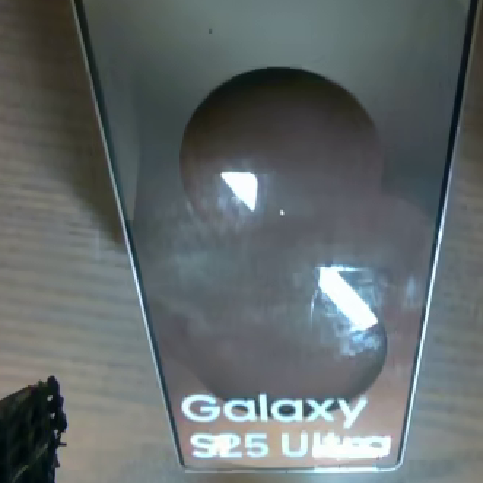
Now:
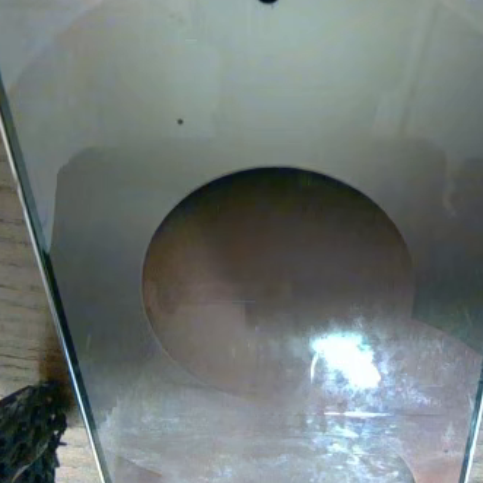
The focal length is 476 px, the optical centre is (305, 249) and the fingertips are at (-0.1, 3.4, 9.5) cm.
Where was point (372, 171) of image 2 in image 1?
[350, 65]
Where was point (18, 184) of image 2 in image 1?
[90, 80]
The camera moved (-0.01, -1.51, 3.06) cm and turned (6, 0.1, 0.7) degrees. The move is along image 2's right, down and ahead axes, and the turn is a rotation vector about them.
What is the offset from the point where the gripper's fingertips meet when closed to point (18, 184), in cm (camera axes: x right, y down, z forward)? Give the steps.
In image 1: (90, 80)
Lens distortion: small
Without the rotation = (90, 80) rotated by (-6, -0.1, -0.7) degrees = (94, 137)
Parallax in x = 94 - 18 = 76 px
Pixels from centre = 94 - 305 = -211 px
Depth = (focal length * move right - pixels from centre * move ahead) / parallax = (476 * (-0.01) - (-211) * 3.06) / 76 = (-4.76 - (-645.66)) / 76 = 640.9 / 76 = 8.4 cm
Right of the camera = (x - centre x) * depth / focal length = (18 - 305) * 8.4 / 476 = -5.1 cm
Down from the camera = (y - centre y) * depth / focal length = (184 - 249) * 8.4 / 476 = -1.1 cm
From the fingertips = (right, down, depth) - fingertips = (-5.1, -1.1, 8.4) - (-0.1, 3.4, 9.5) = (-5.0, -4.5, -1.1) cm
Between the fingers? no
